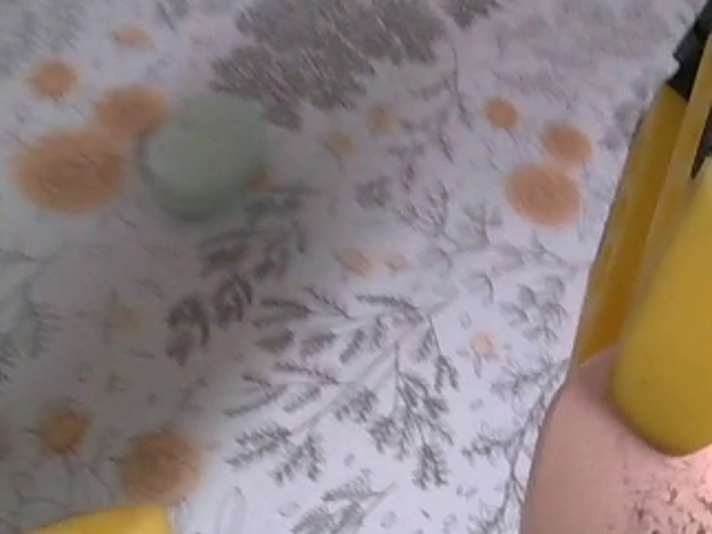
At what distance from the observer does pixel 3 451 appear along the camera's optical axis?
0.322 m

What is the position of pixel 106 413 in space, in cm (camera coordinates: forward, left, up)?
(33.5, 9.1, -5.4)

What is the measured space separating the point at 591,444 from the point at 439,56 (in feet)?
1.246

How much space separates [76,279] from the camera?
36.4 cm

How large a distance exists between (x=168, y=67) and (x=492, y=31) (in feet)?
0.602

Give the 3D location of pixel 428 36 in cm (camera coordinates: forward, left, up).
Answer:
(47.8, -4.1, 13.0)

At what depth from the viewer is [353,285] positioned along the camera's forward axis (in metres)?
0.381

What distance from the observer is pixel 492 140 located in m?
0.442

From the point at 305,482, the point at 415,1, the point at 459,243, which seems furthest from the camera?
the point at 415,1

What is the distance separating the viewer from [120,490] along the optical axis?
12.62 inches

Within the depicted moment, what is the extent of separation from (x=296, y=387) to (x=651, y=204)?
8.72 inches

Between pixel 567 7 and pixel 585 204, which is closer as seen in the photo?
pixel 585 204

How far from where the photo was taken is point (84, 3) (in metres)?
0.450

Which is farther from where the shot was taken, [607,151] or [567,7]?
[567,7]

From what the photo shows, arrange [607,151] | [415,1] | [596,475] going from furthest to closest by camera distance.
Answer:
[415,1]
[607,151]
[596,475]

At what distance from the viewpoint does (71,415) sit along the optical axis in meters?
0.333

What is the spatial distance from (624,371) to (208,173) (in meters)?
0.279

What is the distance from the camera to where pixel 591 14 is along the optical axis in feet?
1.689

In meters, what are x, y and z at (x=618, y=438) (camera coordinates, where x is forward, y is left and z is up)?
(0.119, -0.037, -0.024)

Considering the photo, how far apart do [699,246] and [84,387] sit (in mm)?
280

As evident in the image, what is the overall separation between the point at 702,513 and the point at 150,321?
275 mm

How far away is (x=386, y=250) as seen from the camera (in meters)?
0.394

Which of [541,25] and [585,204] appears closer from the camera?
[585,204]
